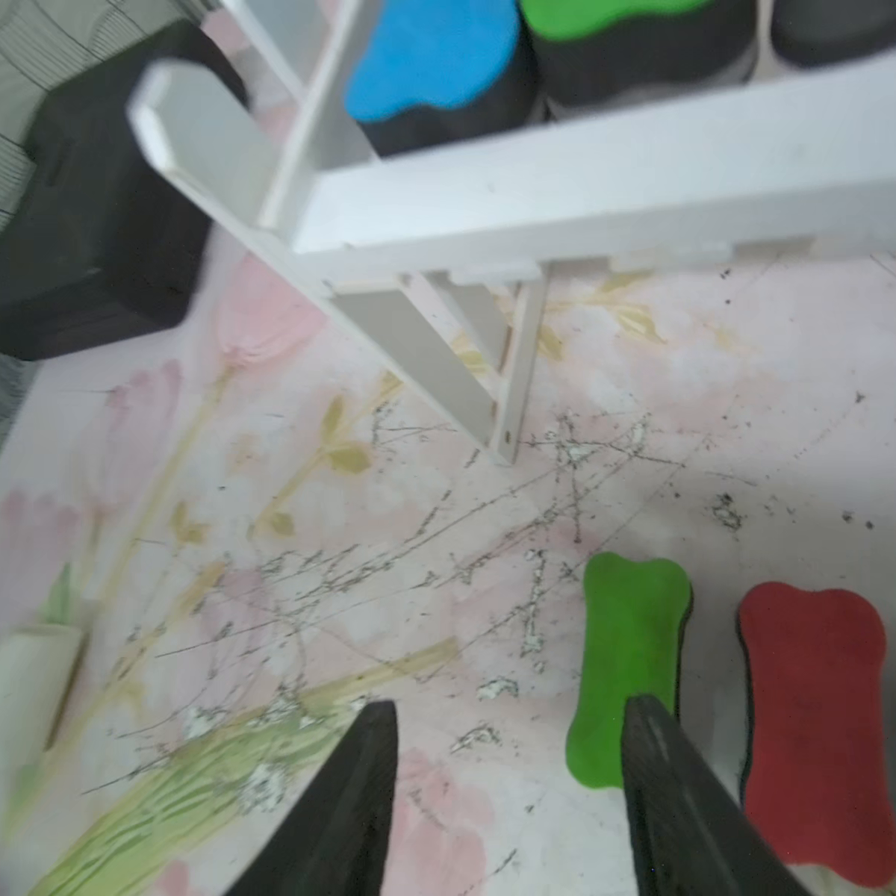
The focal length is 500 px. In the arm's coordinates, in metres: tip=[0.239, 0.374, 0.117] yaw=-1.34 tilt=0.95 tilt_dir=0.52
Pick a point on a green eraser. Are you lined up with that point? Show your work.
Green eraser: pixel (628, 644)
Where the gripper would land if lowered straight down: (599, 709)
Error right in the image ≈ 0.011 m
Error up in the image ≈ 0.019 m
Image right, in the arm's axes = (cos(yaw), sin(yaw)) = (cos(-1.34), sin(-1.34)) = (0.229, -0.973)
Image up, in the arm's axes = (-sin(yaw), cos(yaw)) = (0.973, 0.229)
Move = error right · image right + error up · image up = 0.011 · (0.229, -0.973) + 0.019 · (0.973, 0.229) = (0.021, -0.006) m
New position = tip + move = (0.239, 0.374) + (0.021, -0.006) = (0.260, 0.368) m
Length of the move = √(0.021² + (-0.006)²) = 0.022 m
Lined up (within 0.02 m)? 0.022 ≥ 0.02, so no
